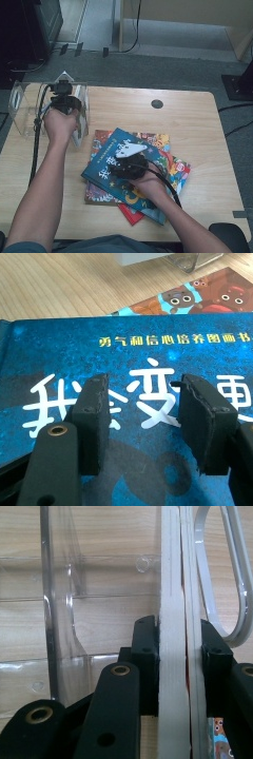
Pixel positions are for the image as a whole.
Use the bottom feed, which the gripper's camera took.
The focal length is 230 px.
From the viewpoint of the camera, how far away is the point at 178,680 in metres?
0.080

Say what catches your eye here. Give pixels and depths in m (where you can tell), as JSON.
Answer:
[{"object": "rack", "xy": [57, 611]}, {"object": "pale-edged book", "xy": [172, 584], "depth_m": 0.092}]

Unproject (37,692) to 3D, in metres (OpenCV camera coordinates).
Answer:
(-0.075, 0.051, 0.202)

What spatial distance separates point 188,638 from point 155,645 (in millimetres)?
13

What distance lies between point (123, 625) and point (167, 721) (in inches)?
5.81

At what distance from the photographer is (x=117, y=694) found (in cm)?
6.6

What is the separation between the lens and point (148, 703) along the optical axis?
0.082 metres

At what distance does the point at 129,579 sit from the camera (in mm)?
228

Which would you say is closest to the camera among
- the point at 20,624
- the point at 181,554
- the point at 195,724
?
the point at 195,724

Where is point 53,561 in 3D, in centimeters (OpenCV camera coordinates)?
(-2.9, -2.8, 9.3)

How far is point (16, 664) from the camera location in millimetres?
206

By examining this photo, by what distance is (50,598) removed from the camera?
7.9 cm

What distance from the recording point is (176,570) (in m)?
0.094

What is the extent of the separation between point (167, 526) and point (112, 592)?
129 millimetres

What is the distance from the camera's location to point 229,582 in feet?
0.766

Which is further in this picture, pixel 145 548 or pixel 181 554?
pixel 145 548

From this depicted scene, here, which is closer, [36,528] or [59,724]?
[59,724]
